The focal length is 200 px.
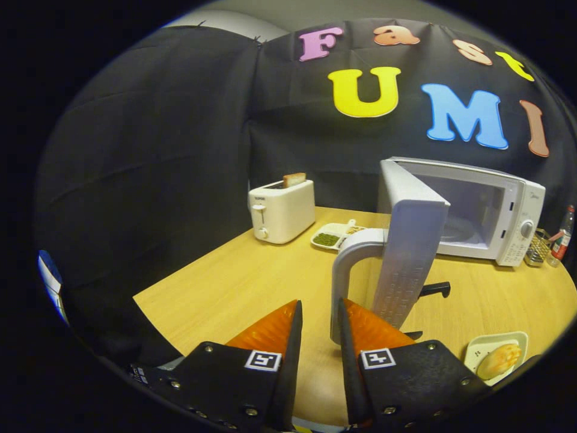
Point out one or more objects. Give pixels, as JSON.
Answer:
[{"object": "microwave door", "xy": [409, 252]}]

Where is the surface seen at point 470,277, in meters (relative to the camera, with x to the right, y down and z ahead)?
(0.365, 0.143, 0.252)

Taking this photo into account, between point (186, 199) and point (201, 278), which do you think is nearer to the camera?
point (201, 278)

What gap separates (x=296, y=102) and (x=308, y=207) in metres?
0.586

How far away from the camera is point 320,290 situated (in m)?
0.343

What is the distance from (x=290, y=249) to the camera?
50.8 cm

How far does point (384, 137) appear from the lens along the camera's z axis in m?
0.633

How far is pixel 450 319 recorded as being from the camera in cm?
18.8

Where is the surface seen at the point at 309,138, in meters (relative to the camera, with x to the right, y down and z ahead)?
(0.078, -0.390, 0.788)

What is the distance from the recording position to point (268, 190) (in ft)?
1.664

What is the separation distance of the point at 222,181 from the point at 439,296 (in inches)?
35.24

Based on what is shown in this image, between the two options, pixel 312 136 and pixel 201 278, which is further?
pixel 312 136

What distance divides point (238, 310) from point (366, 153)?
72.7 cm

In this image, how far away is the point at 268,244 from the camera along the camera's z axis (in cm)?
55.2

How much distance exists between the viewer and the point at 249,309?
319 mm

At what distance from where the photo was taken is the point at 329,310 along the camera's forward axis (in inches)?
11.35

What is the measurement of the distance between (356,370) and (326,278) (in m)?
0.330

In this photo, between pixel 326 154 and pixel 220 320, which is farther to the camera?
pixel 326 154
